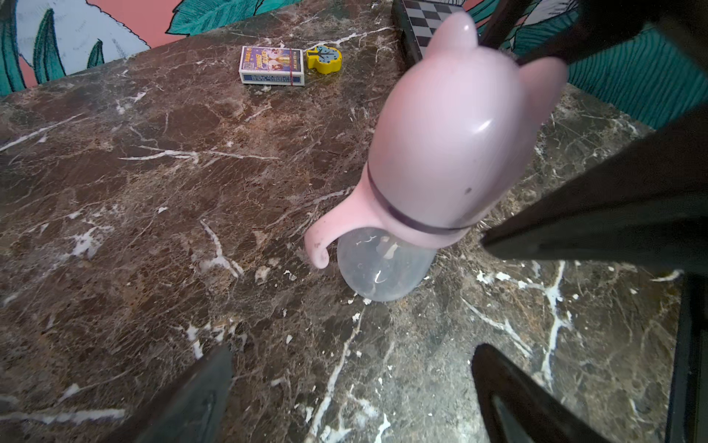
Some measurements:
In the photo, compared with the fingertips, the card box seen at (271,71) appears higher.
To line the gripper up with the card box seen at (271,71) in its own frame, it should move 10.6 centimeters to the left and 9.8 centimeters up.
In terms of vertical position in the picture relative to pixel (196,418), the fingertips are further up.
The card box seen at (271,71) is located 36.1 centimeters from the end effector's fingertips.
